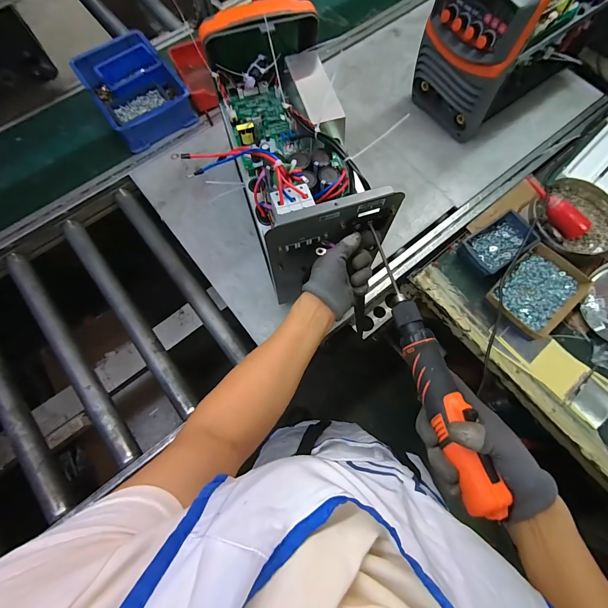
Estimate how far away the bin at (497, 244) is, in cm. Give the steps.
Endpoints: (469, 266), (526, 221)
Actual span ~ 16.2 cm
Span in pixels = sqrt((526 - 469)**2 + (266 - 221)**2) = 73 px
Focal length ~ 320 px
Distance from the camera = focal length * actual span / span in pixels = 320 * 16.2 / 73 = 71.0 cm
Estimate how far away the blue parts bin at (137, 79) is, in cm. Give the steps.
Endpoints: (105, 43), (168, 135)
Actual span ~ 30.3 cm
Span in pixels = sqrt((168 - 105)**2 + (135 - 43)**2) = 112 px
Distance from the camera = focal length * actual span / span in pixels = 320 * 30.3 / 112 = 86.6 cm
